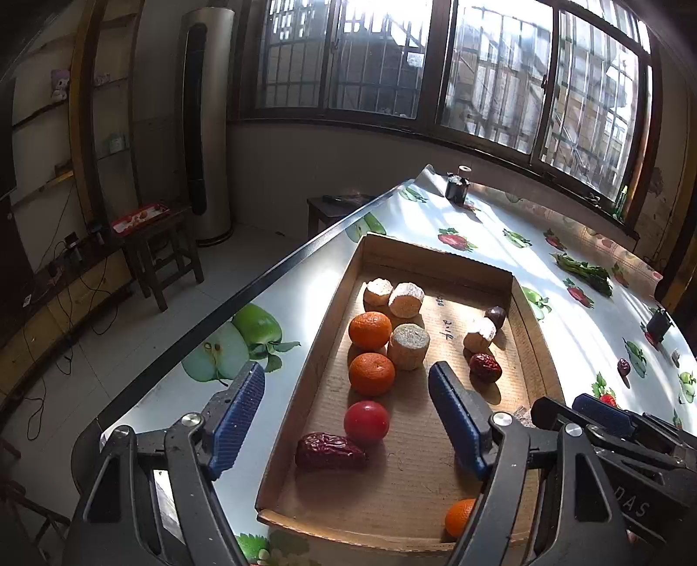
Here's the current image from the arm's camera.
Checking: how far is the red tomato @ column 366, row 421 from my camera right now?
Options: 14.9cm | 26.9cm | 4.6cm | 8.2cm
14.9cm
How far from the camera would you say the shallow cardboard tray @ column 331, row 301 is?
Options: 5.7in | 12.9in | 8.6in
8.6in
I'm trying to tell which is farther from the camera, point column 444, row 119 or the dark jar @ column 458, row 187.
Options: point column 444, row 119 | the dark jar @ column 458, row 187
point column 444, row 119
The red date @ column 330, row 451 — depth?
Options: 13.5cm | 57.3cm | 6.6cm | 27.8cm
13.5cm
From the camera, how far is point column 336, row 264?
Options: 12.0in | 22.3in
12.0in
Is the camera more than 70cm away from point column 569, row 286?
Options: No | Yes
No
